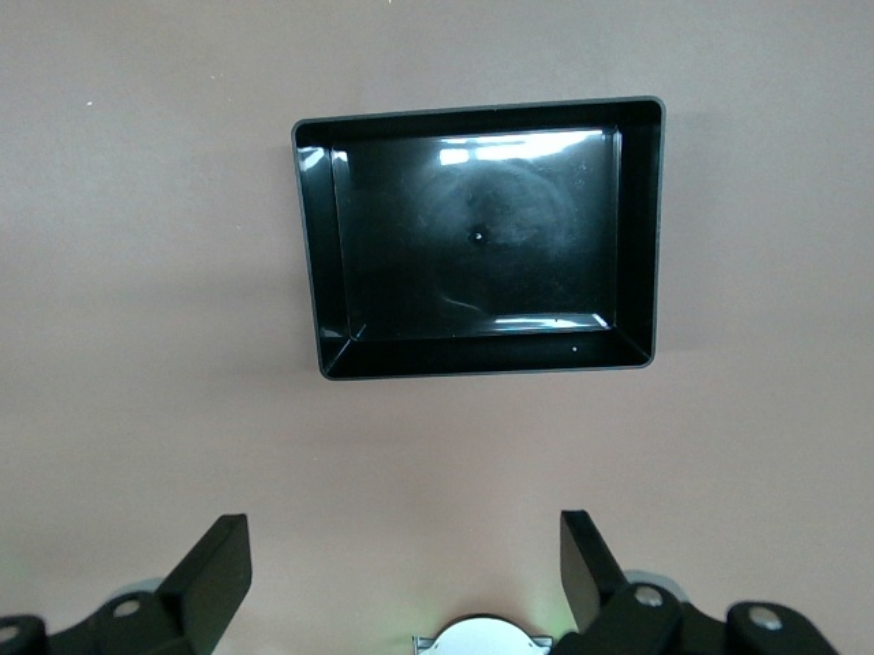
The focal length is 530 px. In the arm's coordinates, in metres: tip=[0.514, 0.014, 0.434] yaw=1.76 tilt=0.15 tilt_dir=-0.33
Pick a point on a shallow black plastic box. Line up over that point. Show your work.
Shallow black plastic box: pixel (484, 239)
Going straight down, the gripper lands at: (456, 286)
Offset right in the picture ≈ 0.030 m
Offset up in the picture ≈ 0.051 m
Picture right, in the arm's axes = (cos(yaw), sin(yaw)) = (cos(1.76), sin(1.76)) = (-0.188, 0.982)
Picture up, in the arm's axes = (-sin(yaw), cos(yaw)) = (-0.982, -0.188)
Move = offset right · picture right + offset up · picture up = 0.030 · (-0.188, 0.982) + 0.051 · (-0.982, -0.188) = (-0.056, 0.020) m
Target = tip + move = (0.514, 0.014) + (-0.056, 0.020) = (0.458, 0.034) m
Length of the move = √((-0.056)² + 0.020²) = 0.059 m
Already lined up (within 0.02 m)? 0.059 ≥ 0.02, so no
